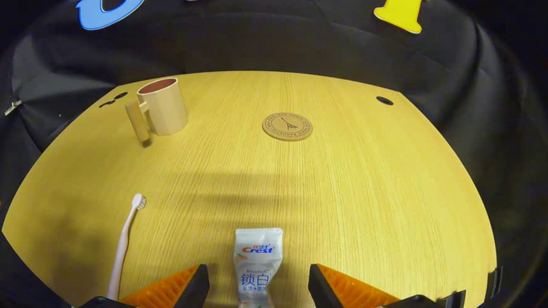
So which is further, the point at 319,73 or the desktop at 368,202? -> the point at 319,73
So which is further, the point at 151,161 or the point at 335,121? -> the point at 335,121
So which is further, the point at 255,46 or the point at 227,174? -> the point at 255,46
What's the spatial distance between the desktop at 368,202 and the point at 319,73? -> approximately 0.518 metres
Report the depth value at the point at 204,40. -> approximately 0.495 metres
Does the point at 219,38 lie beyond 1 metre of the camera? -> no
Estimate the distance that separates the point at 219,38 and the point at 204,40. -> approximately 0.047 metres
Measure the straight-line distance from the point at 255,46 to the point at 151,161. -> approximately 0.479 metres
